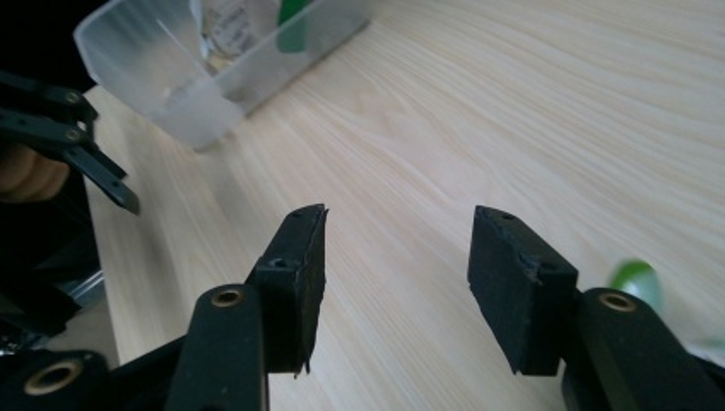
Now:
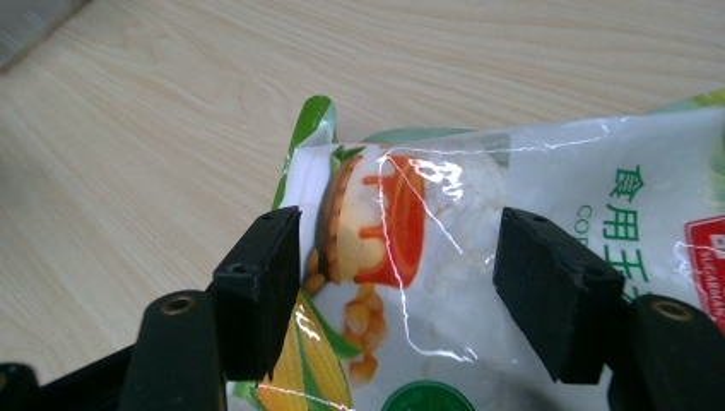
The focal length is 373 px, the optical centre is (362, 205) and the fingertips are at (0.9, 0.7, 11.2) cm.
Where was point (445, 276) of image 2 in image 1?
out of view
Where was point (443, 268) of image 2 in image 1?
out of view
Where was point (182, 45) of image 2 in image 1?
[418, 123]
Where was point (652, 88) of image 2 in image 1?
out of view
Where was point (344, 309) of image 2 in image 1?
out of view
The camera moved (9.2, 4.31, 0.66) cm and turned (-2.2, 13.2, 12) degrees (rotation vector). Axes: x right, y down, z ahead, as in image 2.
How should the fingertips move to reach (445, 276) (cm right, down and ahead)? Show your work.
In image 1: out of view, so can't triangulate
Depth by eye ≈ 10.1 cm
Right of the camera = (x − centre x) × depth / focal length = (445 − 362) × 10.1 / 373 = 2.2 cm
Down from the camera = (y − centre y) × depth / focal length = (276 − 205) × 10.1 / 373 = 1.9 cm
Offset = (right, down, depth) − fingertips = (2.2, 1.9, 10.1) − (0.9, 0.7, 11.2) = (1.3, 1.2, -1.1) cm
Would the fingertips close on that exact spot? yes
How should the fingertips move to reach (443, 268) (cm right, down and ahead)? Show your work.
In image 1: out of view, so can't triangulate
Depth by eye ≈ 10.1 cm
Right of the camera = (x − centre x) × depth / focal length = (443 − 362) × 10.1 / 373 = 2.2 cm
Down from the camera = (y − centre y) × depth / focal length = (268 − 205) × 10.1 / 373 = 1.7 cm
Offset = (right, down, depth) − fingertips = (2.2, 1.7, 10.1) − (0.9, 0.7, 11.2) = (1.3, 1.0, -1.1) cm
Would the fingertips close on that exact spot? yes
